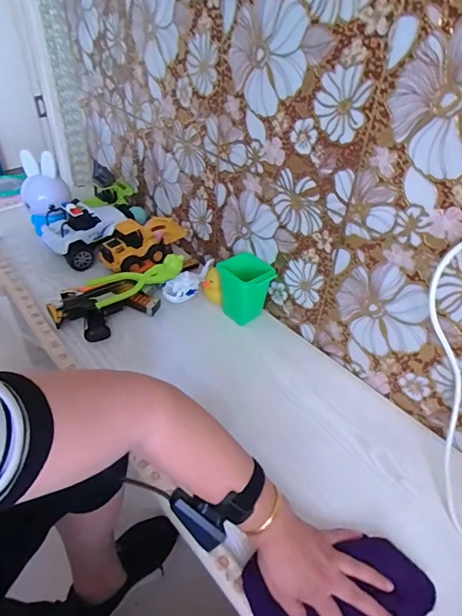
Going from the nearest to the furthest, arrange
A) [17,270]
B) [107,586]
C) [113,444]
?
[113,444]
[107,586]
[17,270]

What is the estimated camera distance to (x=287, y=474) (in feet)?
2.07

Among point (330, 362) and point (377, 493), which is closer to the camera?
point (377, 493)

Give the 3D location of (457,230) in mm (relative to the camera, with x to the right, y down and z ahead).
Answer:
(277, -95, 504)

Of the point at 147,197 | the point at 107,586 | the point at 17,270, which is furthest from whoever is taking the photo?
the point at 147,197

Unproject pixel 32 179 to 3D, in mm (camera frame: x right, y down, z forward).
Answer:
(-446, -289, 924)

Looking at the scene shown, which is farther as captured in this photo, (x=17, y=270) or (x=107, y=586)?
(x=17, y=270)

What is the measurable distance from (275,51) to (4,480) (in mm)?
616

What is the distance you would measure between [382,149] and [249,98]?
239 mm

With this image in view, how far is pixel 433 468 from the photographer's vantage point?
0.59 metres

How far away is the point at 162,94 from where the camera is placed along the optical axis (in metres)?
0.84

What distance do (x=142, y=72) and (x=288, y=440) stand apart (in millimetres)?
774

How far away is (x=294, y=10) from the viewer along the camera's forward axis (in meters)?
0.54

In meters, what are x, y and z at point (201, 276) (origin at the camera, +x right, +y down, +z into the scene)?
(-0.063, -0.066, 0.871)

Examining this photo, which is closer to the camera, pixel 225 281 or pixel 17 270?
pixel 225 281

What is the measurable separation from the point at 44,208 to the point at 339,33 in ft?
2.31

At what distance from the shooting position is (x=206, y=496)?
41.5 centimetres

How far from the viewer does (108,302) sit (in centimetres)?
79.8

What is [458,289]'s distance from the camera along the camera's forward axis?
527 millimetres

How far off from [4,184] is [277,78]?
1.64 meters

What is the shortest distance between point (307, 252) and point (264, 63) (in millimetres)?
297

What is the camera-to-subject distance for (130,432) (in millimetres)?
353

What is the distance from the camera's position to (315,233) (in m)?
0.67
